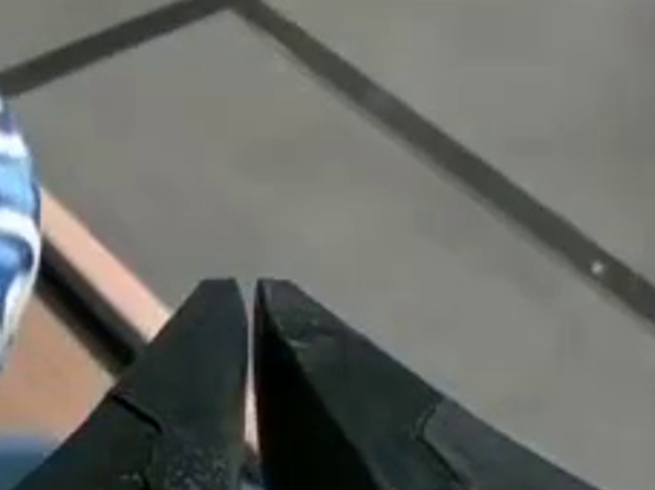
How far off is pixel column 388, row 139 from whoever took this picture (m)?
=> 1.685m
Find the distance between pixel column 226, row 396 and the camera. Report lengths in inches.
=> 3.0in
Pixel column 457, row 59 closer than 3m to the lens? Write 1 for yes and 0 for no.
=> 1
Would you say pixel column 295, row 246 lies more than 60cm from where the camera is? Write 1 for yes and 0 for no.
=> 1
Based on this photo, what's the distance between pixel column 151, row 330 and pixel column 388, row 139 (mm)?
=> 1419mm
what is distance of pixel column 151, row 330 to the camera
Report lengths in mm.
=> 291mm
